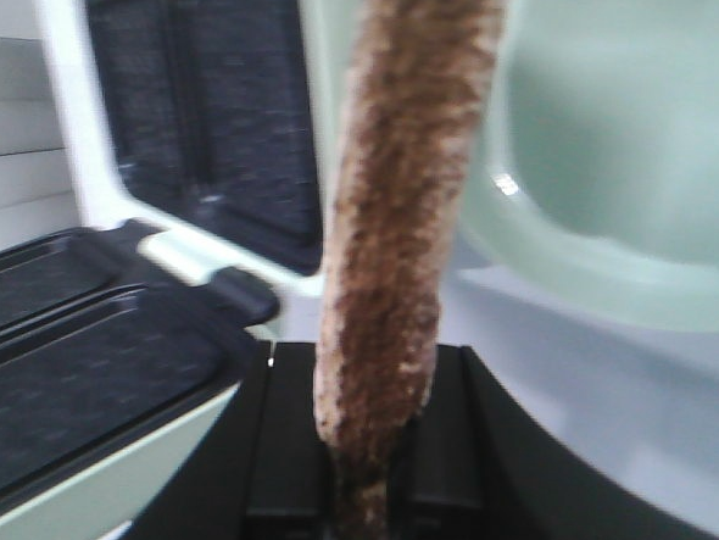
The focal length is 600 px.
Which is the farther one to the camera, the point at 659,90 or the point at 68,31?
the point at 68,31

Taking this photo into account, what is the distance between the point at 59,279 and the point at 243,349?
15.4cm

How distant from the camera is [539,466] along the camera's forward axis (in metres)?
0.079

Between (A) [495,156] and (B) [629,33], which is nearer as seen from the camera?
(B) [629,33]

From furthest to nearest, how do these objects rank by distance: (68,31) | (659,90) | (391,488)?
(68,31) → (659,90) → (391,488)

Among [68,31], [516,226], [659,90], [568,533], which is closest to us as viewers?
[568,533]

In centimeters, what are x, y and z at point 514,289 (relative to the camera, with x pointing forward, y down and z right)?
(24.4, 0.8, 6.3)

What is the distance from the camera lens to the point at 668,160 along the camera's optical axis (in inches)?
6.99

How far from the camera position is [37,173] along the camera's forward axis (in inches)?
56.43

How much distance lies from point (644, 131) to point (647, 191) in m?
0.019

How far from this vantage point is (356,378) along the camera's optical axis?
3.31 inches

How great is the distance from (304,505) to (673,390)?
170 mm

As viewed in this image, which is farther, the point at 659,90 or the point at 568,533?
the point at 659,90

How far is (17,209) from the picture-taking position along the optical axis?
1.386 metres

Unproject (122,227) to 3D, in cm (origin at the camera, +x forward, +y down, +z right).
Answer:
(38.2, -2.7, -15.0)

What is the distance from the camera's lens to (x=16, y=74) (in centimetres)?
133.8

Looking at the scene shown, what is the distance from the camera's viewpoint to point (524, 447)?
82 millimetres

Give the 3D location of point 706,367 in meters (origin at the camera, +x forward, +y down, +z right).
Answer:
(0.192, 0.031, 0.110)

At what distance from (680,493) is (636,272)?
8.2 cm

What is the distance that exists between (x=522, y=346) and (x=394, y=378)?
17.7 cm

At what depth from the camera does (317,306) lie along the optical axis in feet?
1.183

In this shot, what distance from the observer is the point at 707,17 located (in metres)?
0.159

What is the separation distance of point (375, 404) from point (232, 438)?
0.068 feet
